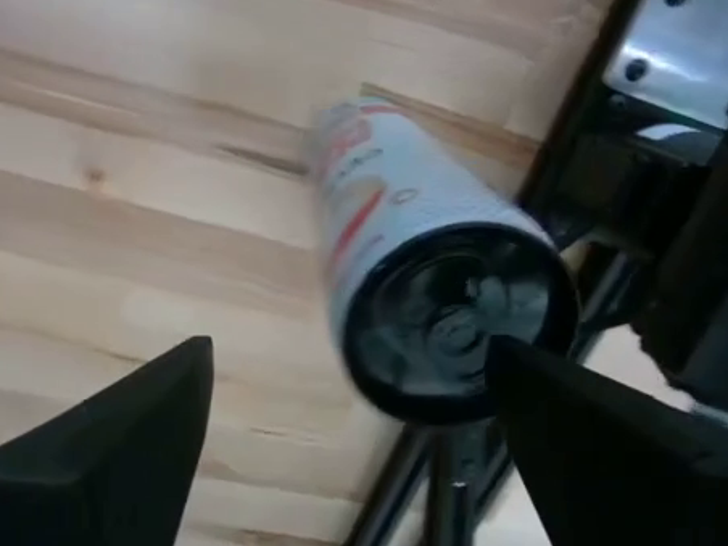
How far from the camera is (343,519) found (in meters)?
0.374

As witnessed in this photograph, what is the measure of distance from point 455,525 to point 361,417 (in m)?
0.085

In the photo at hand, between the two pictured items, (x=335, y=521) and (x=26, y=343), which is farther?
(x=335, y=521)

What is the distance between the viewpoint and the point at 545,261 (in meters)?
0.117

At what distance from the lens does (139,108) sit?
22.9cm

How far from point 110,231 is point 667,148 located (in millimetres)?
250

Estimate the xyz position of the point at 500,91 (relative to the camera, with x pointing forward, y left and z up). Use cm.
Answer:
(25.0, -6.2, 8.5)

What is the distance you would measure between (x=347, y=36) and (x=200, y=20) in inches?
2.49

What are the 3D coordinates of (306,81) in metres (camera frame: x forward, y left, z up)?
(0.234, 0.026, 0.087)

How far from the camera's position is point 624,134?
0.239 m

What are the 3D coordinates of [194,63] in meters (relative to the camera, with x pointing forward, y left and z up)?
(0.224, 0.075, 0.092)

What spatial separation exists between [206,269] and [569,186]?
0.182m

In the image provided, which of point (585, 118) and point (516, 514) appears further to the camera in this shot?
point (516, 514)

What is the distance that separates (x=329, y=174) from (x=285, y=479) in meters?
0.251

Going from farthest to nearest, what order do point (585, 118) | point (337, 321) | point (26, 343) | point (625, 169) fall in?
point (26, 343) > point (585, 118) > point (625, 169) > point (337, 321)

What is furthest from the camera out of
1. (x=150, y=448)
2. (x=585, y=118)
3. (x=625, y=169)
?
(x=585, y=118)

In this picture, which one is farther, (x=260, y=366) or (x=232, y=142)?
(x=260, y=366)

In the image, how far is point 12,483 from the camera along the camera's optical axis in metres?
0.043

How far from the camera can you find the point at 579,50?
24.6cm

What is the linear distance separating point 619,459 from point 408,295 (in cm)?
5.2

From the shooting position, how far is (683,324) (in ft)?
0.547

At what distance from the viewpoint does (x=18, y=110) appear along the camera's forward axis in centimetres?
22.1

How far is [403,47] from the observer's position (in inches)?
9.23
